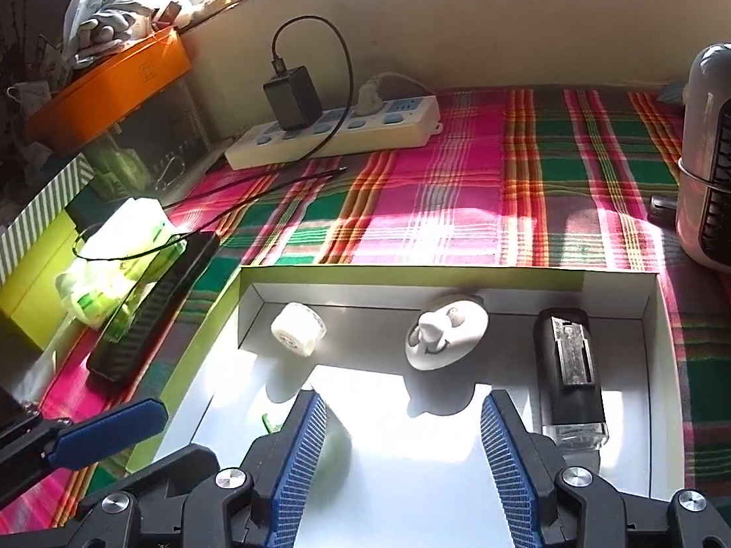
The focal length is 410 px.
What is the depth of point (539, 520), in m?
0.07
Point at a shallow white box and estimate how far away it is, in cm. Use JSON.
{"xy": [660, 382], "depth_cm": 14.6}
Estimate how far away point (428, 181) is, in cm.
32.5
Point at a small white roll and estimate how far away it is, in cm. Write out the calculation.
Location: (298, 327)
Edges: (278, 314), (318, 343)
Size in the image = sqrt((318 - 278)^2 + (343 - 314)^2) = 49 px
Physical size ≈ 2.7 cm
Depth = focal length * physical size / size in the image = 410 * 2.7 / 49 = 22.6 cm
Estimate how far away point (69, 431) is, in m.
0.12
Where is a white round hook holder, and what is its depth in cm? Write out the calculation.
Location: (447, 334)
Edges: (405, 352), (487, 318)
Size in the image = sqrt((487 - 405)^2 + (352 - 318)^2) = 89 px
Physical size ≈ 4.4 cm
Depth = focal length * physical size / size in the image = 410 * 4.4 / 89 = 20.3 cm
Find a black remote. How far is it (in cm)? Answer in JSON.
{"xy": [156, 310], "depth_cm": 28.9}
